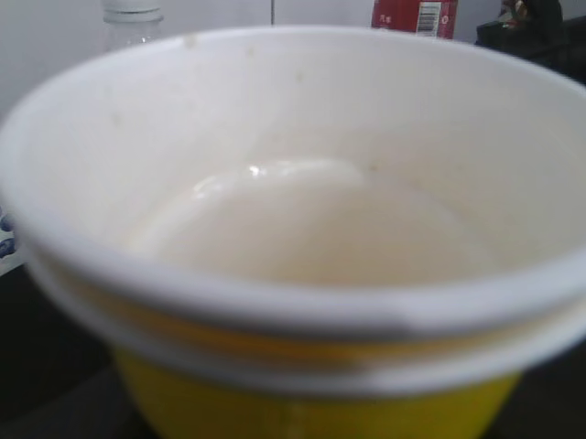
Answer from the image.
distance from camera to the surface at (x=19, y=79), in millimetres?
around 354 millimetres
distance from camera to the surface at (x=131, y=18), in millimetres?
around 243 millimetres
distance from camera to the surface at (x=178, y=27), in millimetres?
around 443 millimetres
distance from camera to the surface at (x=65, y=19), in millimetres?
around 363 millimetres
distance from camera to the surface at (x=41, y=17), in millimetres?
around 350 millimetres
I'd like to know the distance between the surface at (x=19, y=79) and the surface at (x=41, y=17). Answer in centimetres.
around 5.0 centimetres
